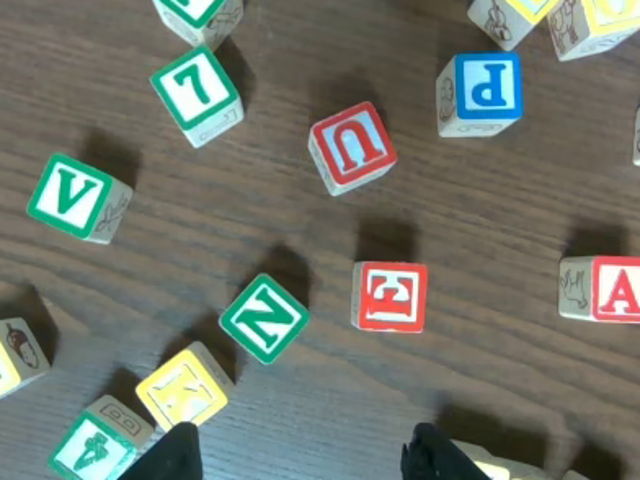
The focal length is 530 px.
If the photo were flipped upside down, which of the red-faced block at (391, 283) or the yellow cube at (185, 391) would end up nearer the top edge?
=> the yellow cube
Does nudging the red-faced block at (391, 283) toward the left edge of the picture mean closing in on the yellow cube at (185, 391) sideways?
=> yes
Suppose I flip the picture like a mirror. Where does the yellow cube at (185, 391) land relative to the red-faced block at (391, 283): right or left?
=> right
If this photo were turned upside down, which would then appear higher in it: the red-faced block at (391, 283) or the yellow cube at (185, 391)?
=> the yellow cube
